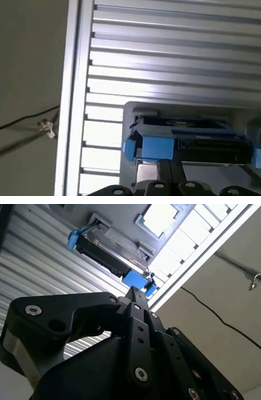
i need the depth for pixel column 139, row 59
approximately 36.4cm
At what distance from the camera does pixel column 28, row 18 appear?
approximately 119.6cm
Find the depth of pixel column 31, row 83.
approximately 120.5cm
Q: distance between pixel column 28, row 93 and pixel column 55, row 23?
approximately 34.4cm
